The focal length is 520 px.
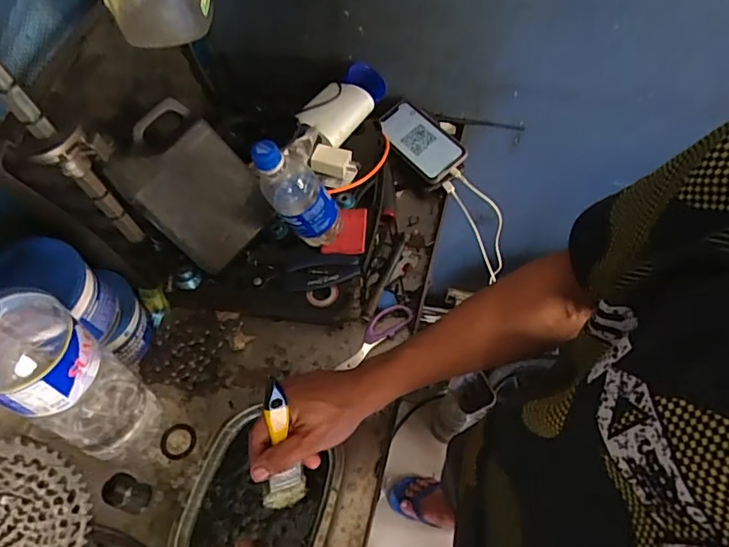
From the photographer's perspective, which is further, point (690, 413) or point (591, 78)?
point (591, 78)

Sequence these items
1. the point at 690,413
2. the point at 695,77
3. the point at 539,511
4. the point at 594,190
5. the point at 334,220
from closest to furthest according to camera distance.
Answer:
the point at 690,413 < the point at 539,511 < the point at 334,220 < the point at 695,77 < the point at 594,190

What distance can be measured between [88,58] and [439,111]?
510 mm

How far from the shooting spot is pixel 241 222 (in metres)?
0.65

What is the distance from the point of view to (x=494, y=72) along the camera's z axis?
78.2cm

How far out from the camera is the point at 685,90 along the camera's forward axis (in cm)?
74.0

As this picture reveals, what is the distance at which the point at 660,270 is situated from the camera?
10.73 inches

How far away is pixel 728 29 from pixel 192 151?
27.71 inches

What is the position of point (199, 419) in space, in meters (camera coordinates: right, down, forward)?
(-0.201, 0.177, 0.628)

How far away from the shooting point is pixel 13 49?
20.25 inches

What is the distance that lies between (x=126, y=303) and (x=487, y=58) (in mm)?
608

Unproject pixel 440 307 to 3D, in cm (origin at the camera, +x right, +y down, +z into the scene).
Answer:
(19.4, 8.7, 131.8)

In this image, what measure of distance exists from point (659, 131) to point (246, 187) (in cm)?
63.4

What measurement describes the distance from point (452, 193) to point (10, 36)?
1.830ft

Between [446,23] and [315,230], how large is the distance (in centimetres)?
38.3

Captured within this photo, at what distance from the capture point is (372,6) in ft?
2.52

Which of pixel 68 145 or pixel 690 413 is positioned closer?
pixel 690 413

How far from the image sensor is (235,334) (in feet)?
2.21

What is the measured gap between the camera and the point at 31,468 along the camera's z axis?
0.50m

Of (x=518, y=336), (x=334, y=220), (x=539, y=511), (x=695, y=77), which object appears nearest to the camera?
(x=539, y=511)

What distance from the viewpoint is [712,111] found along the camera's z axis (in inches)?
29.92

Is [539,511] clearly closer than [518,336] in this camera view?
Yes

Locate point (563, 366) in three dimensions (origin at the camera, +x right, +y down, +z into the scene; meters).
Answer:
(0.169, 0.079, 0.437)
